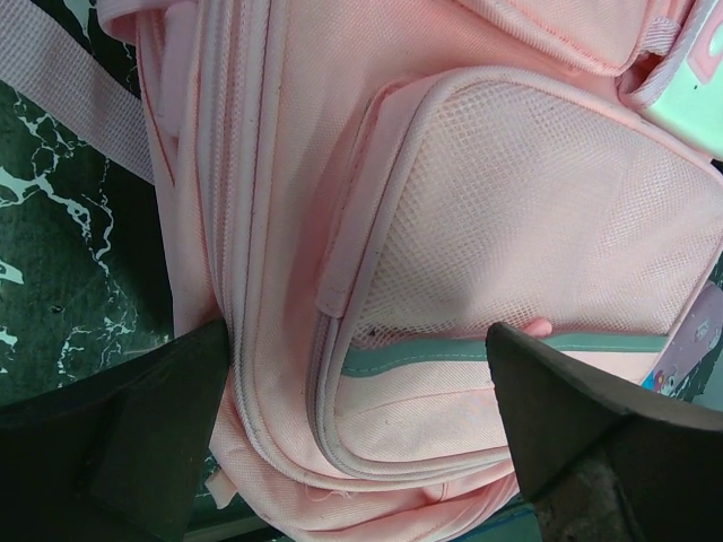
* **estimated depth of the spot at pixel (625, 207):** 17.6cm
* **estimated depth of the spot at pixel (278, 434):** 15.1cm
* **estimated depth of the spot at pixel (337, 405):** 14.7cm
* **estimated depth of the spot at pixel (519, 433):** 11.9cm
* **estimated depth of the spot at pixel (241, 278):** 12.4cm
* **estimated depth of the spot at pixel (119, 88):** 16.7cm
